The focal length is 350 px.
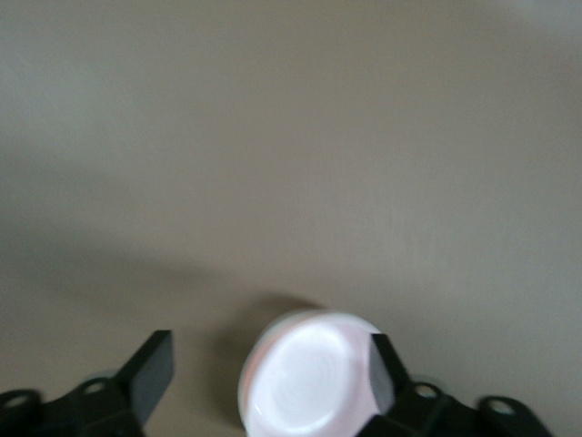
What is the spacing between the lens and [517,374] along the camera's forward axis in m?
0.331

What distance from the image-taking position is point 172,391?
0.907ft

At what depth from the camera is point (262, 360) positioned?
0.249 metres

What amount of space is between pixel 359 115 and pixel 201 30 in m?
0.141

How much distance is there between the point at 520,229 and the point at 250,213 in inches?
9.88

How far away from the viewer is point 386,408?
4.80 inches

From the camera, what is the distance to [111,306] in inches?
10.49

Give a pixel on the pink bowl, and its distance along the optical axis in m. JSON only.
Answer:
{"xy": [313, 381], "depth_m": 0.264}

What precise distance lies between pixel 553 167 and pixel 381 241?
0.609 feet

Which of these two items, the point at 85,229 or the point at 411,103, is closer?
the point at 85,229

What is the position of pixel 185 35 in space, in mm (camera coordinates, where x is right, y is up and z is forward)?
(-83, 143, 268)

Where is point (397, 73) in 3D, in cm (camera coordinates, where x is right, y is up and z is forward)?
(8.9, 12.7, 30.0)

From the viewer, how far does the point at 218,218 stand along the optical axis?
0.278 meters

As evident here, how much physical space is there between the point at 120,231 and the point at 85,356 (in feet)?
0.322

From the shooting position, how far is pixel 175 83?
26.8 centimetres

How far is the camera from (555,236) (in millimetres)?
334

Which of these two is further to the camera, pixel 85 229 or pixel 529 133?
pixel 529 133

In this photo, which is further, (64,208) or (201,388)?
(201,388)
